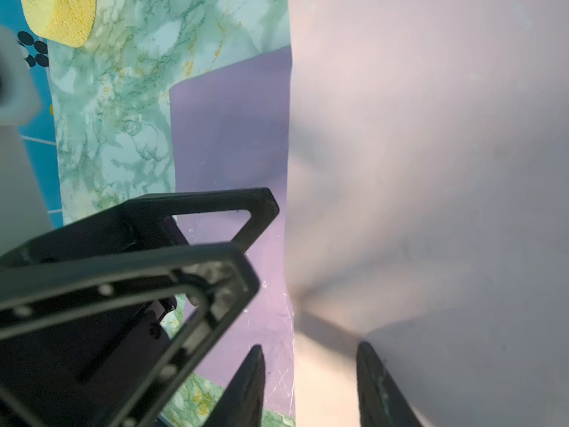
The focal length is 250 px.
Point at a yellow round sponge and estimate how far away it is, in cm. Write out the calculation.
Location: (59, 14)
Endpoints: (26, 20), (94, 20)
Size in pixels = 94 − 26 = 68 px
True size ≈ 7.7 cm
Depth = focal length × true size / size in pixels = 250 × 7.7 / 68 = 28.3 cm
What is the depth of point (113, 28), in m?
0.275
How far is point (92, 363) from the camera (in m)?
0.097
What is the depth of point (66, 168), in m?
0.373
